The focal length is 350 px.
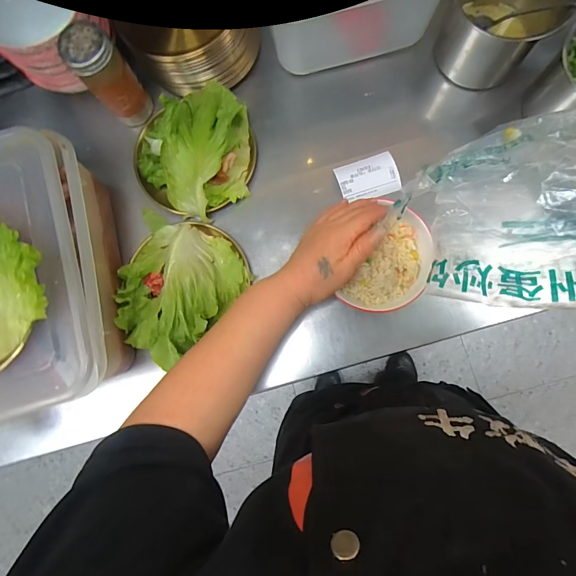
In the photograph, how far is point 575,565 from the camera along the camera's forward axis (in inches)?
5.52

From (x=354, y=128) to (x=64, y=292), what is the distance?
0.49m

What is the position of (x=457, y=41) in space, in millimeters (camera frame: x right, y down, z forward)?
(220, -319, 453)

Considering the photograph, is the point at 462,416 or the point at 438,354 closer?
the point at 462,416

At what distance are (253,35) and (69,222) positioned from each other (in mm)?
347

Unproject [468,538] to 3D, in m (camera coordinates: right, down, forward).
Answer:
(0.082, 0.113, 0.158)

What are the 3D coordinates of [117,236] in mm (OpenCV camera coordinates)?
(-233, -70, 480)

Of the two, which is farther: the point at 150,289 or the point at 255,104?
the point at 255,104

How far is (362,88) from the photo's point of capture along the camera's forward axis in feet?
1.79

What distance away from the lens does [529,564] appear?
14.4 centimetres

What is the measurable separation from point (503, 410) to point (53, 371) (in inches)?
51.31

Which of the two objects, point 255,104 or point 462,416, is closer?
point 462,416

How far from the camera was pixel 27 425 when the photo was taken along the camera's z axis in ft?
1.53

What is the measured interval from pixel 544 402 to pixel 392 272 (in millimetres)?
1158

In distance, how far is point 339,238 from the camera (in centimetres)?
34.8

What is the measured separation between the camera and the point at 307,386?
4.044ft

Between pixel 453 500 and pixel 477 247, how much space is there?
0.20 meters

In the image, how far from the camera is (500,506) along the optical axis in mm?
169

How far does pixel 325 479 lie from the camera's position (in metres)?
0.20

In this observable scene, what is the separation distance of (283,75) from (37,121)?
379mm

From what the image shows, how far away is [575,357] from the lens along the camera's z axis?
1200 mm

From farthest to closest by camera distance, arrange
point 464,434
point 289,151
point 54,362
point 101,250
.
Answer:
point 289,151 > point 101,250 > point 54,362 > point 464,434

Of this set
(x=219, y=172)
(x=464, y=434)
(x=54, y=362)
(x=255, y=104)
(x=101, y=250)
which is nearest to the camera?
(x=464, y=434)
